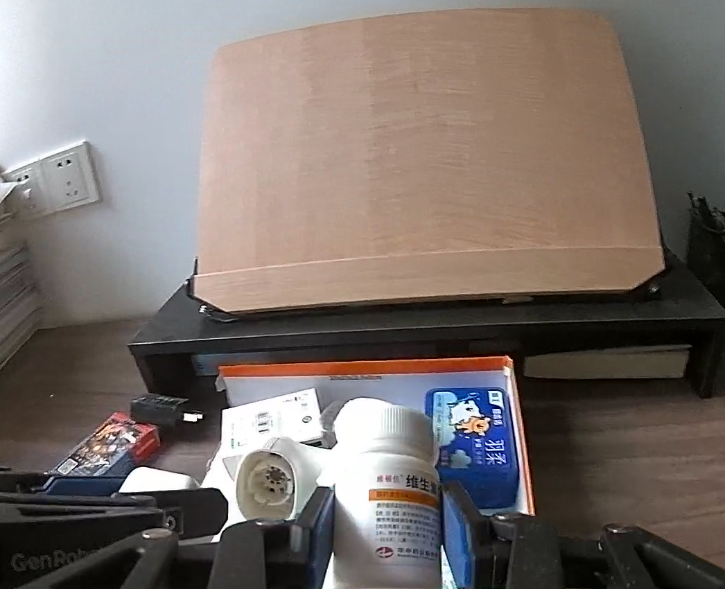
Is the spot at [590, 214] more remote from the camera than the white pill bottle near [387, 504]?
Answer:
Yes
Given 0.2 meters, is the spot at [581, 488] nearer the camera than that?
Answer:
No
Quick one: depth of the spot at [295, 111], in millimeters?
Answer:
Approximately 448 millimeters
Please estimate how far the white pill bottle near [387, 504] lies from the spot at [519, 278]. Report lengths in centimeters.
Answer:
Approximately 28.5 centimeters
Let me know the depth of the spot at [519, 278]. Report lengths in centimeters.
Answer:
Approximately 37.6 centimeters
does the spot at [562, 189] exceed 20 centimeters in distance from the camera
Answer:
Yes
